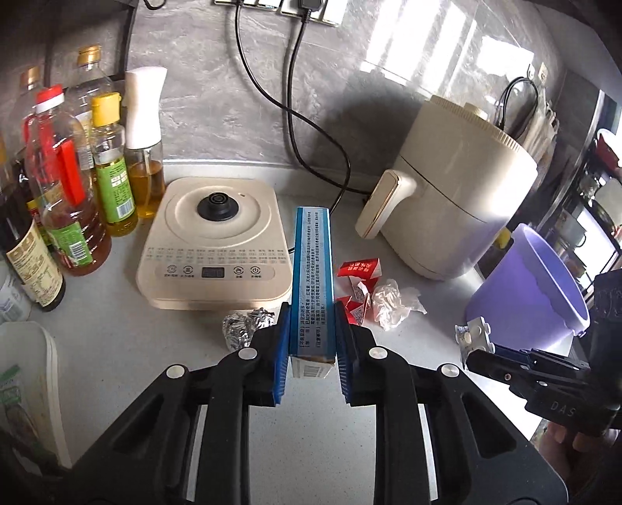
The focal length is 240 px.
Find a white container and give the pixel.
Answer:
(35, 389)

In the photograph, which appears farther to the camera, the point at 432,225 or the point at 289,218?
the point at 289,218

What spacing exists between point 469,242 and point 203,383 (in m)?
0.349

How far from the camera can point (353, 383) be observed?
6.7cm

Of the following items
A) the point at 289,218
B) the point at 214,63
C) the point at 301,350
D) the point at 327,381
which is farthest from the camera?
the point at 289,218

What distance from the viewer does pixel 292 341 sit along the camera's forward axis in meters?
0.105

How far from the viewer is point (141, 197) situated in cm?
26.3

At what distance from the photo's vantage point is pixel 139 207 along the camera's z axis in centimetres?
27.0

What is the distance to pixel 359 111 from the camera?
35.1cm

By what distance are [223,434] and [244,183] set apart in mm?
357

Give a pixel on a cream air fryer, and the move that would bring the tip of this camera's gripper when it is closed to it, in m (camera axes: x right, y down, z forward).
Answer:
[459, 202], offset (0.192, -0.096, 0.131)

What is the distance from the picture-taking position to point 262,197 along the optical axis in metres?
0.342

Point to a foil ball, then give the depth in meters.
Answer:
(245, 326), 0.194 meters

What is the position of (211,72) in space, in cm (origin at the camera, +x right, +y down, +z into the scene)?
(-13.5, -24.3, 24.0)

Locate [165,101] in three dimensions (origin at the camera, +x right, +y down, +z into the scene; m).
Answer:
(-0.207, -0.210, 0.246)

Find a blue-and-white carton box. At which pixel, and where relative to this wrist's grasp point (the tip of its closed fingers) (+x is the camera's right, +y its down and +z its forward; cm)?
[313, 272], offset (0.2, -2.2, -0.1)

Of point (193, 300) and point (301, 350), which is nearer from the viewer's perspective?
point (301, 350)

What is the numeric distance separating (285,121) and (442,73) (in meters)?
0.321

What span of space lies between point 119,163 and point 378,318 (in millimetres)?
357

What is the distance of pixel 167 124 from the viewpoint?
27.2cm

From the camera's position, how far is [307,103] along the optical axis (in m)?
0.321

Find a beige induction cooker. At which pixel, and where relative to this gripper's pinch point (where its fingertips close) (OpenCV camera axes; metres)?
(214, 252), offset (-0.105, -0.031, 0.117)
